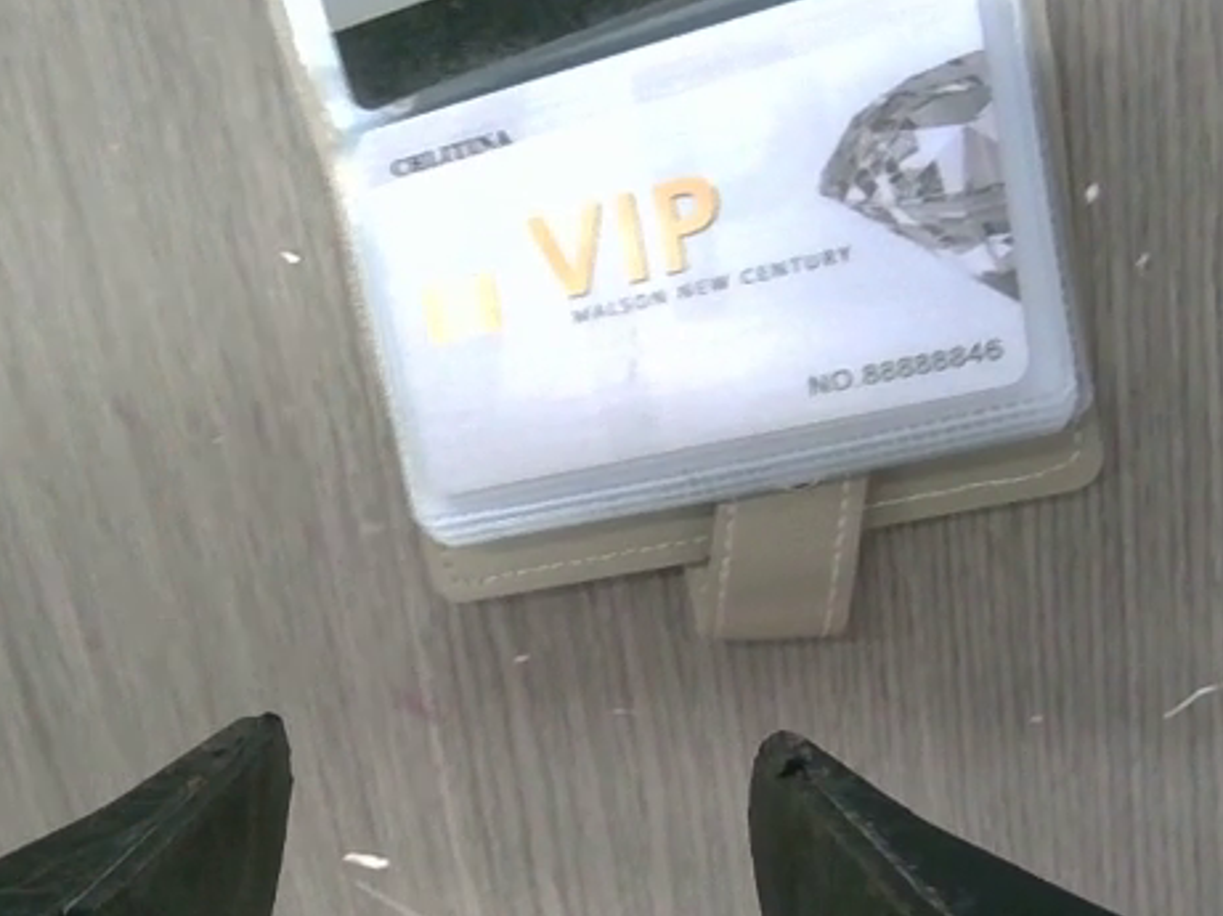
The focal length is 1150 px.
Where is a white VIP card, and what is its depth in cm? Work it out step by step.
Position in the image: (693, 242)
Opposite edges: (667, 40), (758, 490)
Size in pixels = √((758 - 667)² + (490 - 40)²) = 459 px
Physical size ≈ 6.2 cm
Depth = focal length × physical size / size in pixels = 1150 × 6.2 / 459 = 15.5 cm
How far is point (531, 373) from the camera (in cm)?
16.7
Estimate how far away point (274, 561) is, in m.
0.205
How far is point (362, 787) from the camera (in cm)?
21.6
